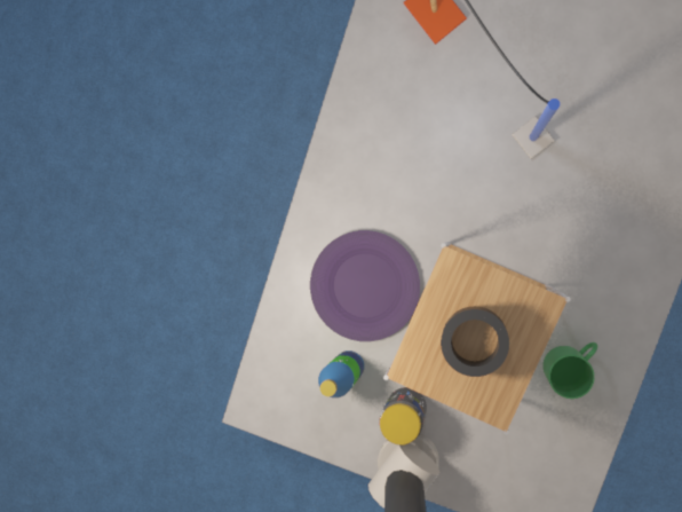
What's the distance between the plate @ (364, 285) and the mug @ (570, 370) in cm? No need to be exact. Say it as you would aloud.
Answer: Forty-seven centimetres
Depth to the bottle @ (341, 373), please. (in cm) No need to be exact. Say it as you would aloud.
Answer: One hundred twenty-six centimetres
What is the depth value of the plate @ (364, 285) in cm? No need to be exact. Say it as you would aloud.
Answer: One hundred forty-two centimetres
